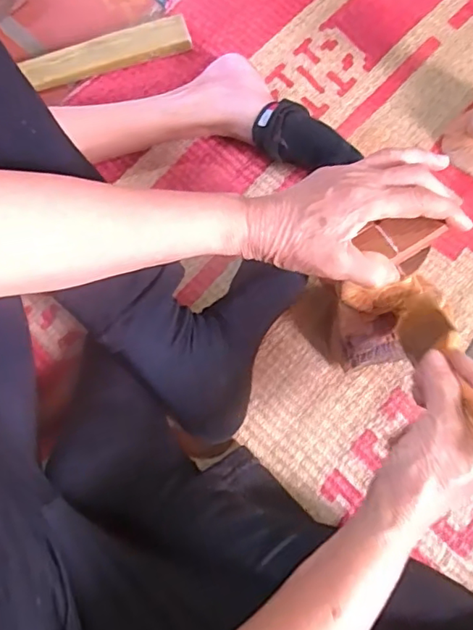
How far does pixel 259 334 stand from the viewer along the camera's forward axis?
48.7cm

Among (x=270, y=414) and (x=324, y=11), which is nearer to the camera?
(x=270, y=414)

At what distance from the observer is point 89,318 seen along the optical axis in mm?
435

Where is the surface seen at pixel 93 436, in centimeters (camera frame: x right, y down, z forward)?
(-11.5, 9.5, 47.0)

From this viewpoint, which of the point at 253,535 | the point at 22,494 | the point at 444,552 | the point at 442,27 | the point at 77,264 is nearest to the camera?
the point at 77,264

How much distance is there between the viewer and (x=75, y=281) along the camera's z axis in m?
0.36

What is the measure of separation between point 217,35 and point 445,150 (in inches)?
11.59

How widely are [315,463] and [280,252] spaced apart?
0.23 m

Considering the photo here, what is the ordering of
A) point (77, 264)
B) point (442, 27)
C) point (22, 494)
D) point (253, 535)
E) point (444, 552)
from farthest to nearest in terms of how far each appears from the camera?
point (442, 27), point (444, 552), point (253, 535), point (22, 494), point (77, 264)

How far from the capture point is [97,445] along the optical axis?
46.6 centimetres

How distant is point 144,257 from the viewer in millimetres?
354

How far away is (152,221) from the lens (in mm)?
346

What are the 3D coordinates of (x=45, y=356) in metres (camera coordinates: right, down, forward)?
(-0.182, 0.037, 0.552)

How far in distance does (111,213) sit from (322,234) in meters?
0.14

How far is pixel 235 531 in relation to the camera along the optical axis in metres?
0.44

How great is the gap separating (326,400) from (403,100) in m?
0.34

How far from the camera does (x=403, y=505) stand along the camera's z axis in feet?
1.14

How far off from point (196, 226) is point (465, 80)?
16.48 inches

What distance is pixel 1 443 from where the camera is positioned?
0.40 m

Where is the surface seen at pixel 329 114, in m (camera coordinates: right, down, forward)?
(0.104, -0.226, 0.589)

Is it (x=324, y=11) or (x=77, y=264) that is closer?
(x=77, y=264)

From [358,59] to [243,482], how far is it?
462mm

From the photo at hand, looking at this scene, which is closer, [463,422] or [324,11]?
[463,422]
